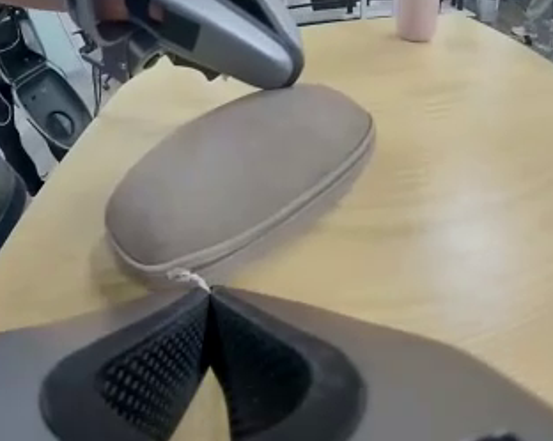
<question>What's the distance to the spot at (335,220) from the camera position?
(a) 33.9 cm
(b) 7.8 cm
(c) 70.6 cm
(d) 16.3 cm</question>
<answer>(d) 16.3 cm</answer>
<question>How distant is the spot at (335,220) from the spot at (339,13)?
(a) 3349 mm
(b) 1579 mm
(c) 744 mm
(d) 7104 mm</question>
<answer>(a) 3349 mm</answer>
